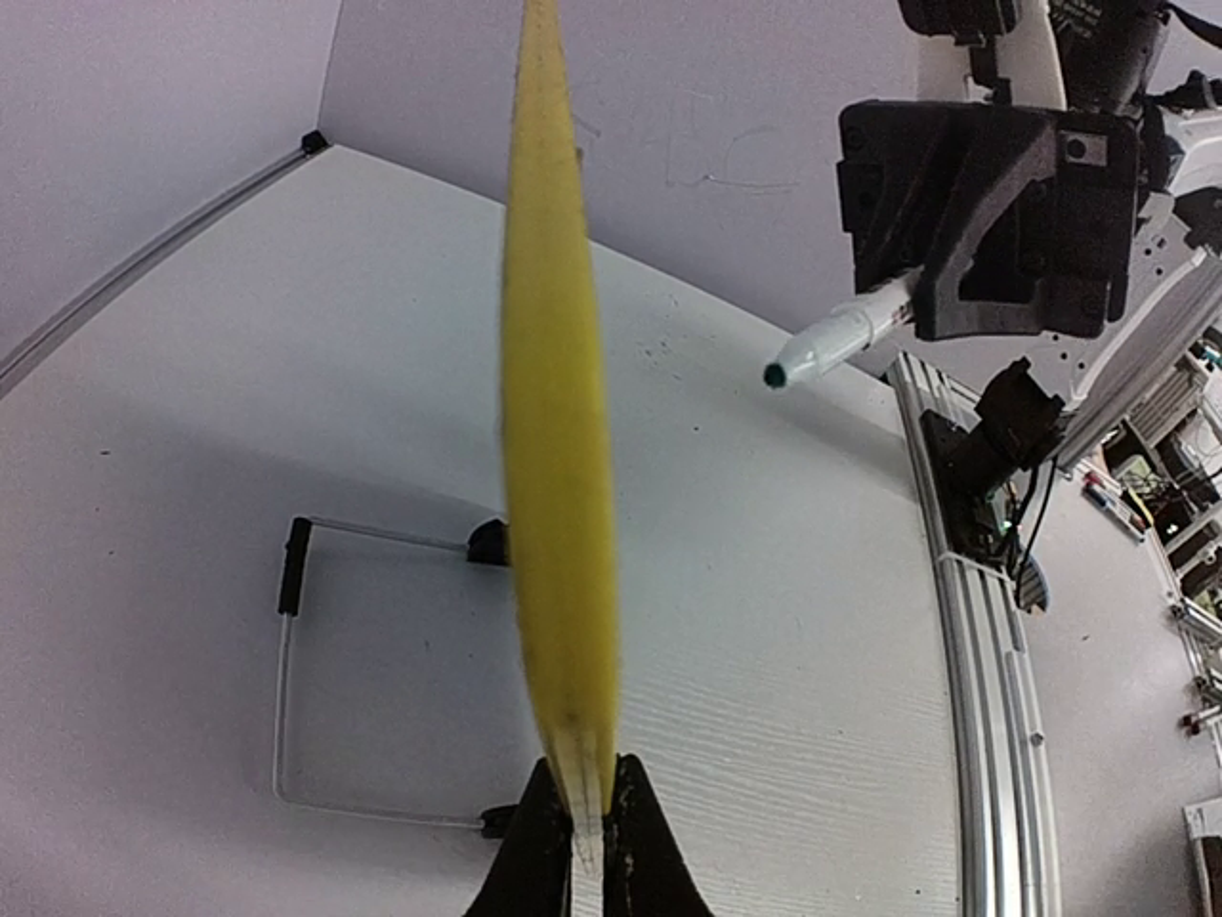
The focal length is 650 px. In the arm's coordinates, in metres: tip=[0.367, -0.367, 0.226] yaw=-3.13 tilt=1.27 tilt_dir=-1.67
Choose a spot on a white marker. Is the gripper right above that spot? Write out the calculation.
White marker: at (860, 323)
Where the gripper would land: (436, 897)
Error right in the image ≈ 0.032 m
Error up in the image ≈ 0.065 m
Image right, in the arm's axes = (cos(yaw), sin(yaw)) = (cos(-3.13), sin(-3.13)) = (-1.000, -0.012)
Image up, in the arm's axes = (-sin(yaw), cos(yaw)) = (0.012, -1.000)
Move = error right × image right + error up × image up = 0.032 × (-1.000, -0.012) + 0.065 × (0.012, -1.000) = (-0.031, -0.065) m
Goal = tip + move = (0.367, -0.367) + (-0.031, -0.065) = (0.336, -0.432) m
Distance to move = √((-0.031)² + (-0.065)²) = 0.072 m
Lined up (within 0.02 m)? 0.072 ≥ 0.02, so no
